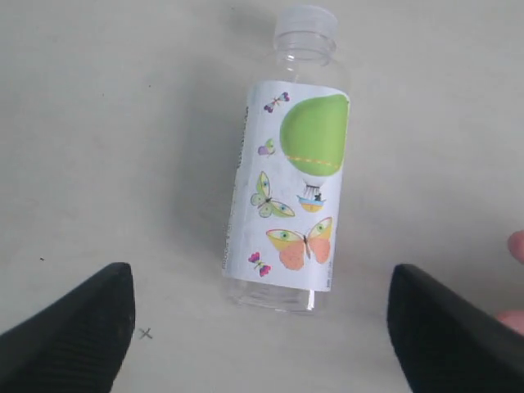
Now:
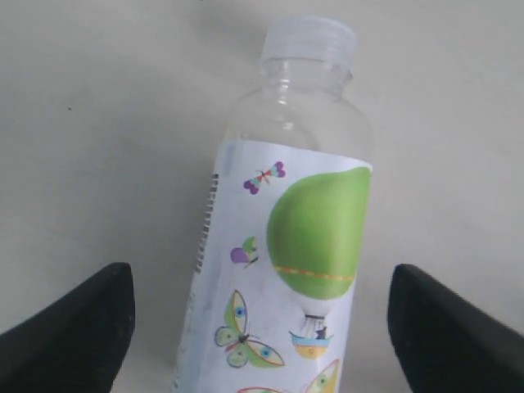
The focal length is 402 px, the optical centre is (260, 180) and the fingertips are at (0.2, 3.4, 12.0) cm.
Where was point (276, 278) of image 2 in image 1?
[287, 163]
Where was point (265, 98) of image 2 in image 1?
[276, 58]
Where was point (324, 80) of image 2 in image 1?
[316, 45]
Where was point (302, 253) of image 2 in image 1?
[303, 146]
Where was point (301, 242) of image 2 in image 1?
[302, 140]
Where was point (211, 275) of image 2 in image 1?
[247, 165]
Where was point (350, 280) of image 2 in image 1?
[337, 168]
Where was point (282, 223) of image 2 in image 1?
[288, 128]
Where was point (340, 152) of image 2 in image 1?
[325, 85]
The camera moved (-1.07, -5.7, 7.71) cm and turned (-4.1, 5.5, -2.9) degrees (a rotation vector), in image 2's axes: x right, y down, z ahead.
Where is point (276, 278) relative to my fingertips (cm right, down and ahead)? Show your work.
Match in image 1: (287, 163)
Lens distortion: small
With the camera's turn undone = (287, 163) rotated by (4.1, -5.5, 2.9) degrees = (250, 135)
Disparity in y = 135 − 278 = -143 px
Pixels from centre = 135 − 180 = -45 px
Depth = (focal length × move down − pixels from centre × move ahead) ÷ disparity = (402 × (-5.7) − (-45) × 7.71) ÷ (-143) = (-2291.4 − (-346.95)) ÷ (-143) = -1944.45 ÷ (-143) = 13.6 cm
Right of the camera = (x − centre x) × depth ÷ focal length = (276 − 260) × 13.6 ÷ 402 = 0.5 cm
Down from the camera = (y − centre y) × depth ÷ focal length = (278 − 180) × 13.6 ÷ 402 = 3.3 cm
Offset = (right, down, depth) − fingertips = (0.5, 3.3, 13.6) − (0.2, 3.4, 12.0) = (0.3, -0.1, 1.6) cm
Would closing now pinch that exact spot? no
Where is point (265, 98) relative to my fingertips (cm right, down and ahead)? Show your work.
Match in image 1: (276, 58)
Lens distortion: small
With the camera's turn undone = (276, 58) rotated by (4.1, -5.5, 2.9) degrees = (244, 26)
Disparity in y = 26 − 98 = -72 px
Pixels from centre = 26 − 180 = -154 px
Depth = (focal length × move down − pixels from centre × move ahead) ÷ disparity = (402 × (-5.7) − (-154) × 7.71) ÷ (-72) = (-2291.4 − (-1187.34)) ÷ (-72) = -1104.06 ÷ (-72) = 15.3 cm
Right of the camera = (x − centre x) × depth ÷ focal length = (265 − 260) × 15.3 ÷ 402 = 0.2 cm
Down from the camera = (y − centre y) × depth ÷ focal length = (98 − 180) × 15.3 ÷ 402 = -3.1 cm
Offset = (right, down, depth) − fingertips = (0.2, -3.1, 15.3) − (0.2, 3.4, 12.0) = (0.0, -6.5, 3.3) cm
Would closing now pinch that exact spot? no
